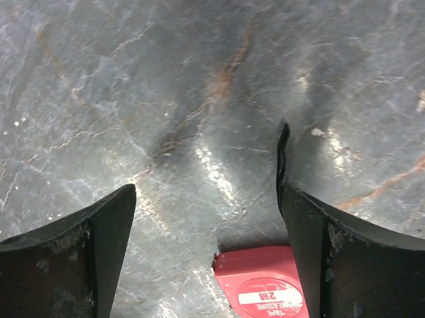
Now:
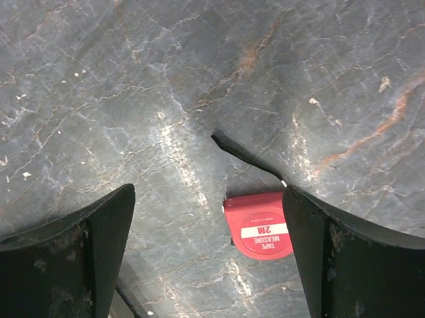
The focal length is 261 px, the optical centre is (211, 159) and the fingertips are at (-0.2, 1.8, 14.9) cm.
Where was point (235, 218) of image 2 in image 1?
[229, 282]
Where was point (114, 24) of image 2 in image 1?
[42, 59]
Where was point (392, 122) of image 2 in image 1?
out of view
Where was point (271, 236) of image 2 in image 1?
[277, 303]
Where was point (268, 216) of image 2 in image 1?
[271, 282]
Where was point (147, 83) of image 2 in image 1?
[98, 127]
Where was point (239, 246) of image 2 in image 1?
[239, 312]
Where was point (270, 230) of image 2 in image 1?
[275, 297]
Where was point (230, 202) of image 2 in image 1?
[222, 260]
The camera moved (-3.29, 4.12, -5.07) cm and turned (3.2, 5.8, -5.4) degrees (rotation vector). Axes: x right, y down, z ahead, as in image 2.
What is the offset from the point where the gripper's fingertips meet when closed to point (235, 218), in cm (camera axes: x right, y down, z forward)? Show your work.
Match in image 1: (229, 282)
Lens distortion: small
With the camera's turn undone = (229, 282) rotated by (-3.2, -5.8, 5.4) degrees = (190, 300)
Shift in y = 300 - 218 = 82 px
Pixels from centre = 300 - 159 = 141 px
Depth = (focal length × move down - pixels from centre × move ahead) / shift = (261 × 4.12 - 141 × (-5.07)) / 82 = (1075.32 - (-714.87)) / 82 = 1790.19 / 82 = 21.8 cm
Right of the camera = (x - centre x) × depth / focal length = (235 - 211) × 21.8 / 261 = 2.0 cm
Down from the camera = (y - centre y) × depth / focal length = (218 - 159) × 21.8 / 261 = 4.9 cm
From the fingertips = (right, down, depth) - fingertips = (2.0, 4.9, 21.8) - (-0.2, 1.8, 14.9) = (2.2, 3.1, 6.9) cm
Would the fingertips close on that exact spot? no
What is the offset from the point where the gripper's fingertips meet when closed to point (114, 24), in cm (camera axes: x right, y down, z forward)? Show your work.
Match in image 1: (42, 59)
Lens distortion: small
With the camera's turn undone = (42, 59) rotated by (-3.2, -5.8, 5.4) degrees = (17, 51)
Shift in x = 17 - 114 = -97 px
Pixels from centre = 17 - 211 = -194 px
Depth = (focal length × move right - pixels from centre × move ahead) / shift = (261 × (-3.29) - (-194) × (-5.07)) / (-97) = (-858.69 - 983.58) / (-97) = -1842.27 / (-97) = 19.0 cm
Right of the camera ≈ -7.1 cm
Down from the camera ≈ -10.0 cm
From the fingertips = (right, down, depth) - fingertips = (-7.1, -10.0, 19.0) - (-0.2, 1.8, 14.9) = (-6.9, -11.8, 4.1) cm
Would the fingertips close on that exact spot? no
